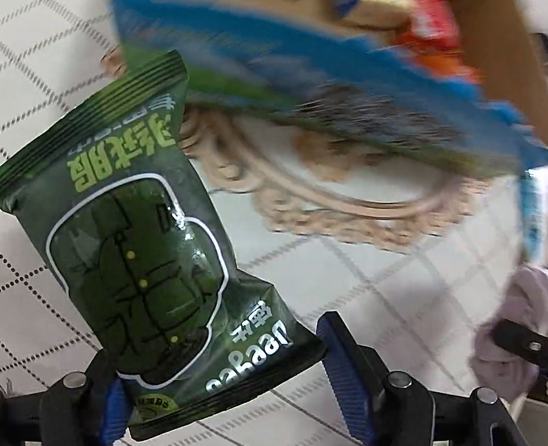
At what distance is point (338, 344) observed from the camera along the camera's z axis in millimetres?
93

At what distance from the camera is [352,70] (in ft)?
0.46

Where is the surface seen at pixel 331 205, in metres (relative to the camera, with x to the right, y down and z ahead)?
(0.044, -0.014, 0.240)

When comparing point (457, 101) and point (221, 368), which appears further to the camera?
point (457, 101)

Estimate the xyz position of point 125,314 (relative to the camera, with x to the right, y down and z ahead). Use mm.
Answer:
(-38, 24, 74)

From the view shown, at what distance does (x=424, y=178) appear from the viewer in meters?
0.27

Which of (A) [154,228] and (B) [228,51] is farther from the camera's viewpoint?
(B) [228,51]

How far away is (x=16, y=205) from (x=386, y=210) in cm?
25.0

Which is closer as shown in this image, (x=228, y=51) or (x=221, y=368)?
(x=221, y=368)

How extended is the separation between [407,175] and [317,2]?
0.572 ft

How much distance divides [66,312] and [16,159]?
0.518 feet

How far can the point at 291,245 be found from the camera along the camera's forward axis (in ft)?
0.75

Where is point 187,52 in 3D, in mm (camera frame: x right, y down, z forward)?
(-40, -84, 135)

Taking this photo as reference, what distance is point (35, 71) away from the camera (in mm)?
173

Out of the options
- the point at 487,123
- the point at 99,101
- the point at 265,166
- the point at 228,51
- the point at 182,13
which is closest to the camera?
the point at 99,101

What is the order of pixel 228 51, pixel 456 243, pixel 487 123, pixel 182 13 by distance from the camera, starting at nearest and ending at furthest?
1. pixel 182 13
2. pixel 228 51
3. pixel 487 123
4. pixel 456 243

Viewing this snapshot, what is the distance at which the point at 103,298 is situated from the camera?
0.241 ft

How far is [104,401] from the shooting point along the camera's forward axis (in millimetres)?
63

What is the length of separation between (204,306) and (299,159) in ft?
0.56

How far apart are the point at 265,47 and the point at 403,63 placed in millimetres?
63

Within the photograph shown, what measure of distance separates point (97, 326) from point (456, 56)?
371mm

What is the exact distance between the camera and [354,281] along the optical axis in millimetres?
245

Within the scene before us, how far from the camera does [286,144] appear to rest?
23.0 centimetres
